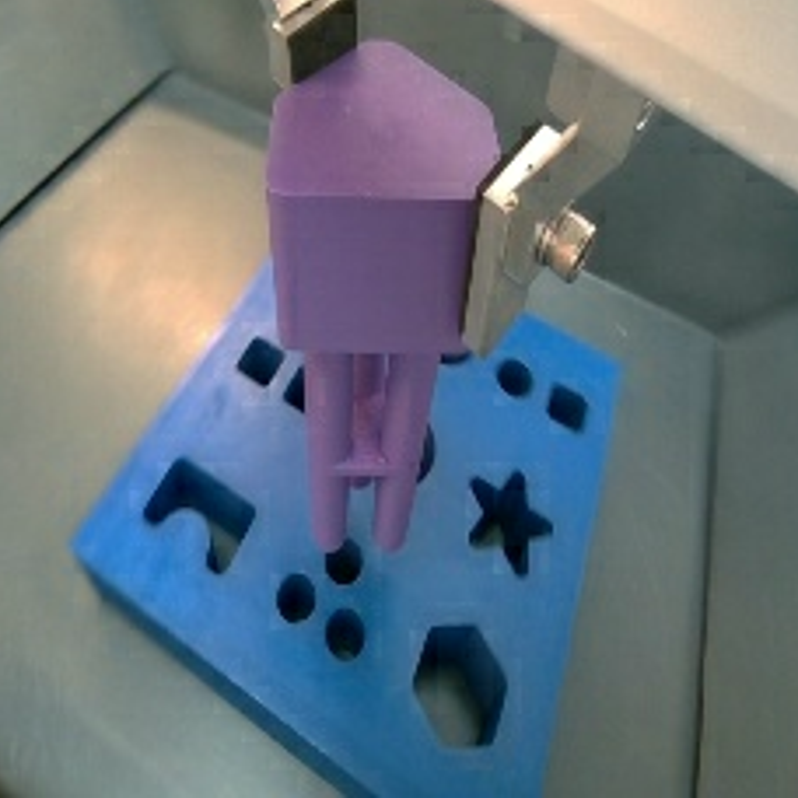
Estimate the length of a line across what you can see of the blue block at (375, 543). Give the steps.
Physical size ≈ 23.9 cm
Edge pixels: (106, 490), (580, 584)
Apparent size = √((580 − 106)² + (584 − 490)²) = 483 px
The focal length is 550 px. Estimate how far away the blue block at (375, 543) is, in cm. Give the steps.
Distance from the camera = focal length × physical size / apparent size = 550 × 23.9 / 483 = 27.2 cm
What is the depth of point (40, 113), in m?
0.454
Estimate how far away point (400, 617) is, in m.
0.255
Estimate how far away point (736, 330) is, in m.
0.416
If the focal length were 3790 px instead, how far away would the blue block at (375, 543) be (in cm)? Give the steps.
Distance from the camera = focal length × physical size / apparent size = 3790 × 23.9 / 483 = 187.5 cm
